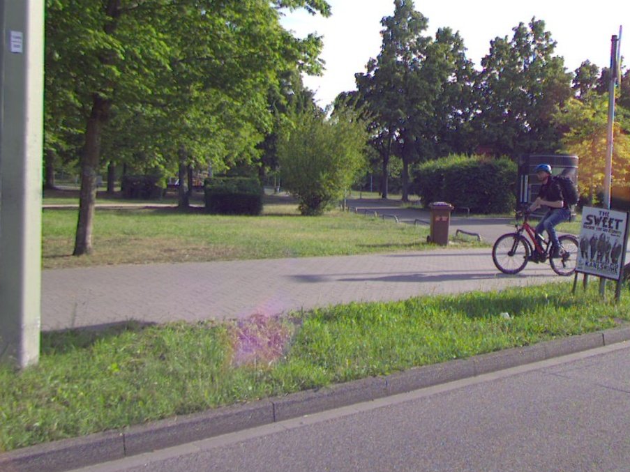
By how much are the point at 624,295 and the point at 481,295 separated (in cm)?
188

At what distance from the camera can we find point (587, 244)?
29.1 ft

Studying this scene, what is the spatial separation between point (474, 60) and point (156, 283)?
4888cm

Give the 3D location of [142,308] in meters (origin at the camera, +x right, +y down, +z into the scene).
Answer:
(-1.73, 0.70, 7.28)

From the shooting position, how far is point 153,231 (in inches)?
666

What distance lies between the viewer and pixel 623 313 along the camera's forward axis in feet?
26.1

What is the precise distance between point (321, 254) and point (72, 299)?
17.6 feet

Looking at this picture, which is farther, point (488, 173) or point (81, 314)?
point (488, 173)

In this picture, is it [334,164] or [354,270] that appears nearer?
[354,270]

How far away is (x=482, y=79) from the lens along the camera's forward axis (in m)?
55.7

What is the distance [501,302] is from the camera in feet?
27.0

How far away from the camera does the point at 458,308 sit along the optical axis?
7.62 m

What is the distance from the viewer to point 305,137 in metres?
28.4

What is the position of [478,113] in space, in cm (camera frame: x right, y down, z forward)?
(1210, -863, 4980)

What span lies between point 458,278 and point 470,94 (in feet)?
133

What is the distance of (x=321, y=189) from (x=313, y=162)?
117 centimetres

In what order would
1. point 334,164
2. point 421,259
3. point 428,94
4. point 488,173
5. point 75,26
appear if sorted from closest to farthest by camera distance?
point 75,26
point 421,259
point 334,164
point 488,173
point 428,94

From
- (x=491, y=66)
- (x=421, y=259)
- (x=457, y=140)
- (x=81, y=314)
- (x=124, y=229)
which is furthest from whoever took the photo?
(x=491, y=66)

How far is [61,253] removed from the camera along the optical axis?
11.7m

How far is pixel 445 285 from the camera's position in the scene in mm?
9385

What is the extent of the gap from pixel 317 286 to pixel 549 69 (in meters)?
42.1

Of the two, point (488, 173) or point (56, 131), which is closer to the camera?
point (56, 131)

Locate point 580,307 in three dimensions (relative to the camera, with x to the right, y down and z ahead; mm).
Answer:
(3190, 827, 8100)
